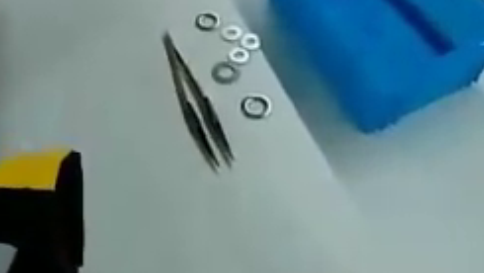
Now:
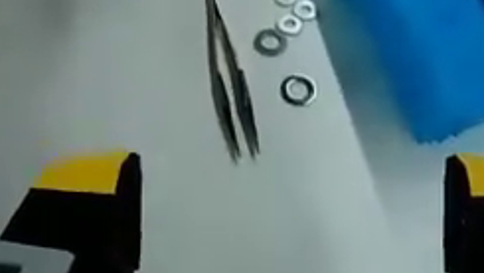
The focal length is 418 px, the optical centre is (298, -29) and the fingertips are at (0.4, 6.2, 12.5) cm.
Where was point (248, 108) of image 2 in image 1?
[217, 127]
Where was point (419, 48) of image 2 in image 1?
[349, 55]
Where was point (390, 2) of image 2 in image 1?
[321, 24]
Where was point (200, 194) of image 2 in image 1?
[185, 204]
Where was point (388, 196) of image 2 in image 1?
[348, 185]
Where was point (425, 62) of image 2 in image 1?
[356, 65]
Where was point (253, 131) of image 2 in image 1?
[225, 144]
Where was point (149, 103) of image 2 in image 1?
[126, 130]
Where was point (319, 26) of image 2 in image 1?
[263, 54]
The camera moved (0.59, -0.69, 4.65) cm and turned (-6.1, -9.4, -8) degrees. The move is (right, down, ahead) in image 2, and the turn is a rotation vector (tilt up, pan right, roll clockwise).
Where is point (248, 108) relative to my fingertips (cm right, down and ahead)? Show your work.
In image 1: (217, 127)
Lens distortion: too large to triangulate
Depth by eye ≈ 21.0 cm
Right of the camera ≈ -2.6 cm
Down from the camera ≈ 7.2 cm
Offset = (right, down, depth) − fingertips = (-2.6, 7.2, 21.0) − (0.4, 6.2, 12.5) = (-3.0, 1.0, 8.5) cm
If I closed now, would that point be between the fingertips? no
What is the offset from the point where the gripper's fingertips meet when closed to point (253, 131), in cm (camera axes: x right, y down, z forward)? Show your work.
In image 1: (225, 144)
Lens distortion: too large to triangulate
Depth by eye ≈ 20.0 cm
Right of the camera ≈ -2.2 cm
Down from the camera ≈ 8.1 cm
Offset = (right, down, depth) − fingertips = (-2.2, 8.1, 20.0) − (0.4, 6.2, 12.5) = (-2.6, 1.9, 7.5) cm
If I closed now, would that point be between the fingertips? no
